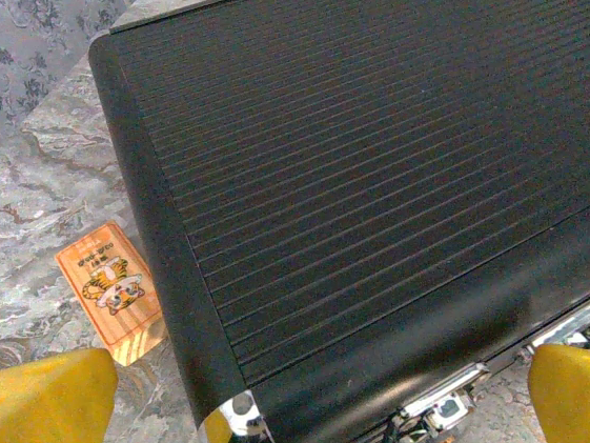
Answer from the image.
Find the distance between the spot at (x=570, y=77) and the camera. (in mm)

134 millimetres.

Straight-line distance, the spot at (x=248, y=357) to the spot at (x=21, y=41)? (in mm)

351 millimetres.

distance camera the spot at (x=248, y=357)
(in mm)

89 millimetres.

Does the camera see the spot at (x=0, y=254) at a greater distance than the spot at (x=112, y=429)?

Yes.

